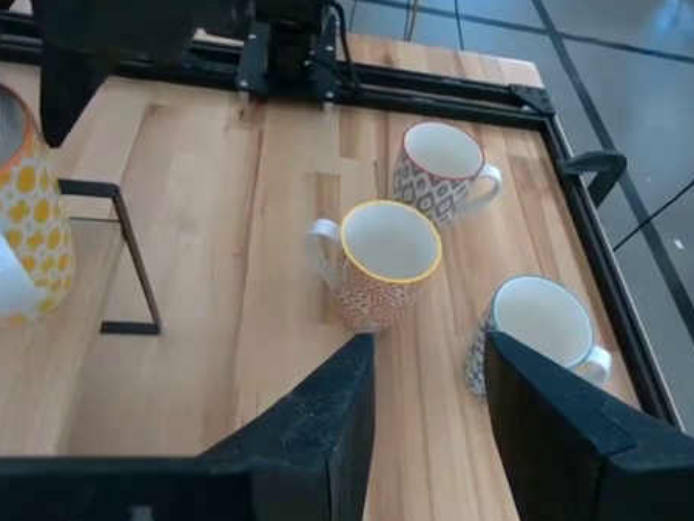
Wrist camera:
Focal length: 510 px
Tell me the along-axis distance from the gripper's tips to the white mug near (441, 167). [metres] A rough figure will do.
0.42 m
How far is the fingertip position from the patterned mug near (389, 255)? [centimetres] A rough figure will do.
33 cm
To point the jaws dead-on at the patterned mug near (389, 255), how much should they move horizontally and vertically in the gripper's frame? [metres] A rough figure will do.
Left 0.01 m / down 0.09 m
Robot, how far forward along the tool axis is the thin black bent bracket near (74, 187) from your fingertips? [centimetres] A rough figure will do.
19 cm
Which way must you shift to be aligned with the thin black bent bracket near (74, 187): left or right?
Left
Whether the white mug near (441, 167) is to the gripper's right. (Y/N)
Y
